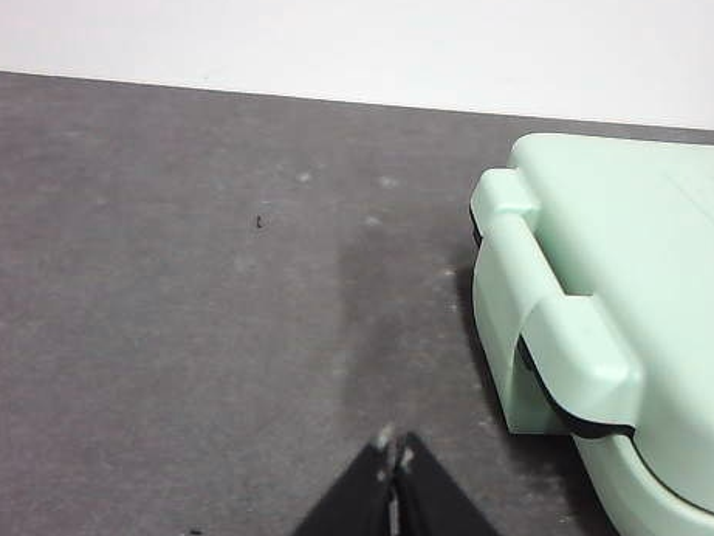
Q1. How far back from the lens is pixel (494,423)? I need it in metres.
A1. 0.314 m

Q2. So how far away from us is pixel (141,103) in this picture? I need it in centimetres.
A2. 65.3 cm

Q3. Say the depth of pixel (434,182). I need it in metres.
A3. 0.552 m

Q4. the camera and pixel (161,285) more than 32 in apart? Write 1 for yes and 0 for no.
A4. 0

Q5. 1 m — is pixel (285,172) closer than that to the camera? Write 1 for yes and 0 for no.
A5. 1

